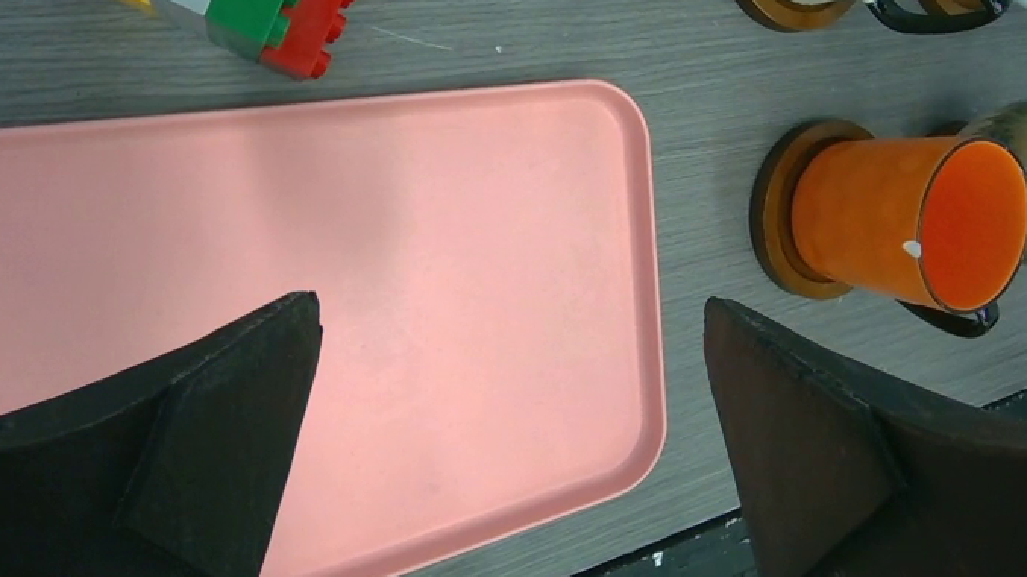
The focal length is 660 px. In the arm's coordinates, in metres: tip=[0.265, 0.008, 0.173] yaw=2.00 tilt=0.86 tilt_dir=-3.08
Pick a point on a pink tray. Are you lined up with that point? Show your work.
Pink tray: at (84, 239)
Where the gripper would land if lowered straight down: (375, 238)
Error right in the image ≈ -0.112 m
Error up in the image ≈ 0.004 m
Image right, in the arm's axes = (cos(yaw), sin(yaw)) = (cos(2.00), sin(2.00)) = (-0.416, 0.909)
Image up, in the arm's axes = (-sin(yaw), cos(yaw)) = (-0.909, -0.416)
Move = error right × image right + error up × image up = -0.112 × (-0.416, 0.909) + 0.004 × (-0.909, -0.416) = (0.043, -0.103) m
Target = tip + move = (0.265, 0.008) + (0.043, -0.103) = (0.308, -0.095) m
Distance to move = √(0.043² + (-0.103)²) = 0.112 m
Lined up (within 0.02 m)? 0.112 ≥ 0.02, so no
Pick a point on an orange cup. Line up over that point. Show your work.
Orange cup: at (910, 207)
Where the gripper would land if lowered straight down: (375, 238)
Error right in the image ≈ 0.234 m
Error up in the image ≈ 0.014 m
Image right, in the arm's axes = (cos(yaw), sin(yaw)) = (cos(2.00), sin(2.00)) = (-0.416, 0.909)
Image up, in the arm's axes = (-sin(yaw), cos(yaw)) = (-0.909, -0.416)
Move = error right × image right + error up × image up = 0.234 × (-0.416, 0.909) + 0.014 × (-0.909, -0.416) = (-0.110, 0.207) m
Target = tip + move = (0.265, 0.008) + (-0.110, 0.207) = (0.155, 0.215) m
Distance to move = √((-0.110)² + 0.207²) = 0.234 m
Already lined up (within 0.02 m)? 0.234 ≥ 0.02, so no
